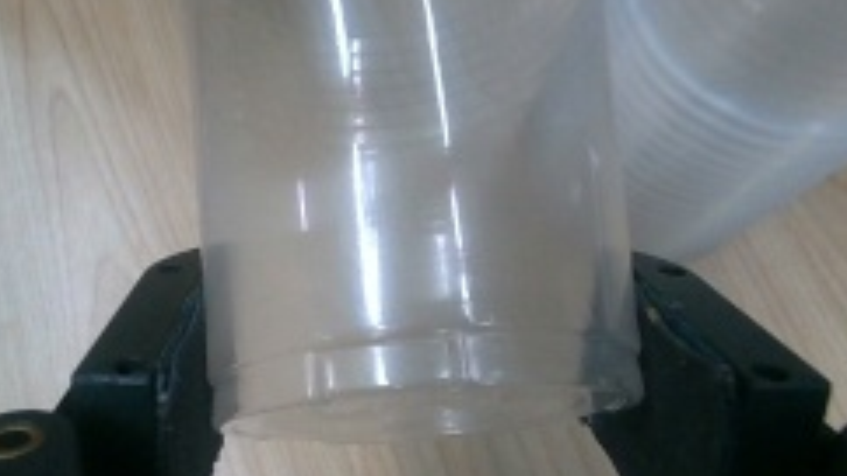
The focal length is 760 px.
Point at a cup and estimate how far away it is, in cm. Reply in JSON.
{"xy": [414, 246], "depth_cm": 7.3}
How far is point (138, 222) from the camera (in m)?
0.233
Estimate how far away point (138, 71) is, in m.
0.246
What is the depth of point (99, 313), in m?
0.226
